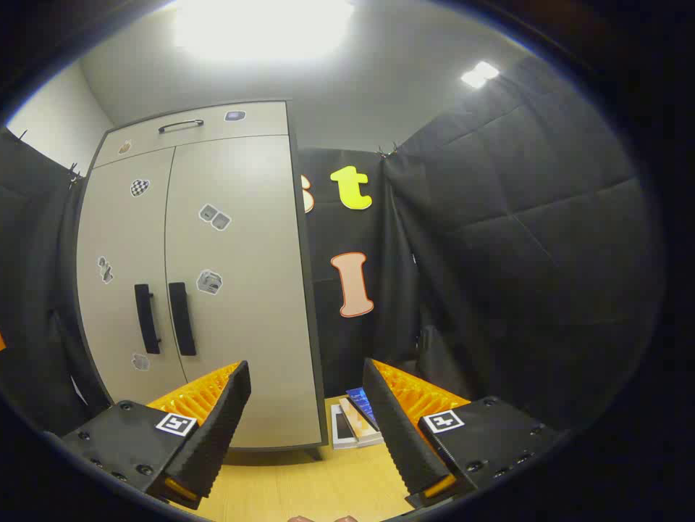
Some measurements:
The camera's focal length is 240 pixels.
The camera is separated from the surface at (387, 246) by 1125 mm.
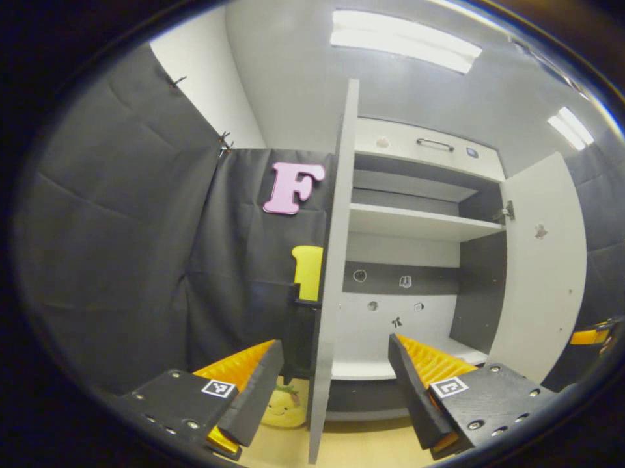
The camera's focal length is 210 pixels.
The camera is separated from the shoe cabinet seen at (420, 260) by 549 mm.
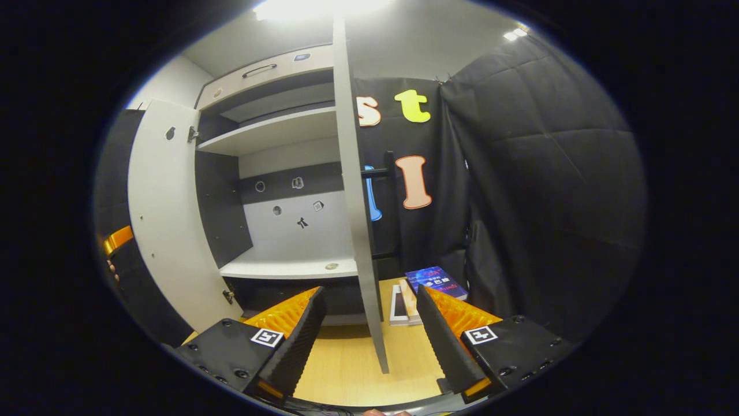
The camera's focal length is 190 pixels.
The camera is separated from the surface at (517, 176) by 562 mm.
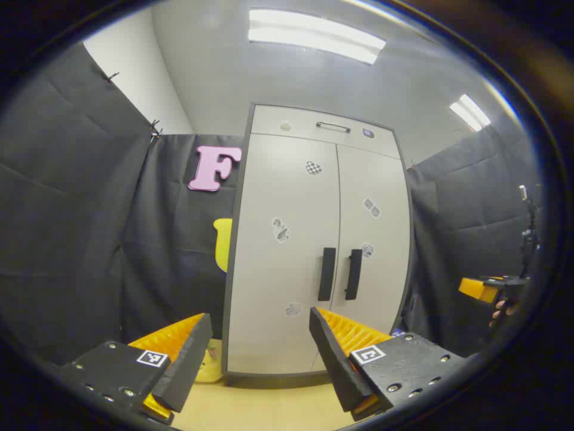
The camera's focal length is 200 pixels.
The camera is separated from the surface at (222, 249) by 937 mm.
